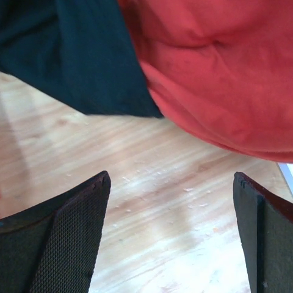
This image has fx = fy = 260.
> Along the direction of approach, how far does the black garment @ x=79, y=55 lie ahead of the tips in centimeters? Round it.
14 cm ahead.
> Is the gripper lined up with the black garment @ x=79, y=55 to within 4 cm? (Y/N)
N
